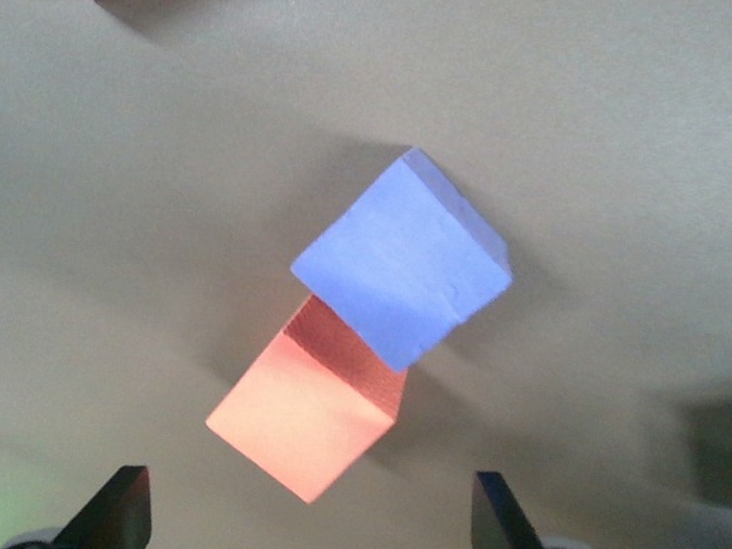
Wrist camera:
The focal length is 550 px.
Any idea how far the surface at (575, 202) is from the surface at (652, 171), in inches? 1.2
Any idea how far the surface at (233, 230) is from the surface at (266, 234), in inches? 0.7
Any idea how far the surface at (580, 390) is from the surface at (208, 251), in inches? 7.7
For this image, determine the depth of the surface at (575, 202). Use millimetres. 238
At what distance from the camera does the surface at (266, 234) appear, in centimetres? 26.8
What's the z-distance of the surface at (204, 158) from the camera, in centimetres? 26.2
